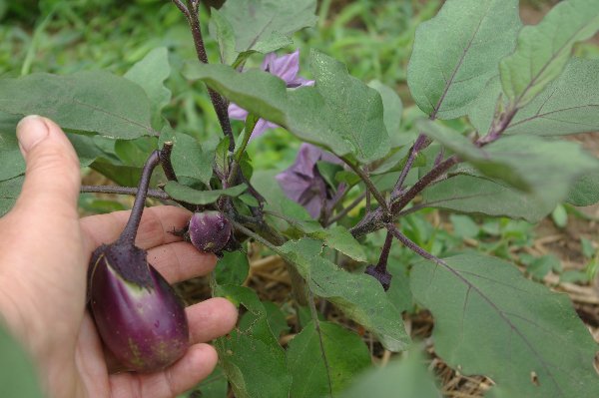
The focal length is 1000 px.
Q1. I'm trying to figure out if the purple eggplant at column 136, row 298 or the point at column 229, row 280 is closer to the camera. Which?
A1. The purple eggplant at column 136, row 298

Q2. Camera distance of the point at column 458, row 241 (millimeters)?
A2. Roughly 892 millimeters

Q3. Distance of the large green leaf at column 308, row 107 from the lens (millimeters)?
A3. Roughly 587 millimeters

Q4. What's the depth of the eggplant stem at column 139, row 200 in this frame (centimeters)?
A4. Roughly 59.9 centimeters

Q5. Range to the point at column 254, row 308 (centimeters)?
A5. Roughly 65.3 centimeters

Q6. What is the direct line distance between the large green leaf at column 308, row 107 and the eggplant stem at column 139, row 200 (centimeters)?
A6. Roughly 11.7 centimeters

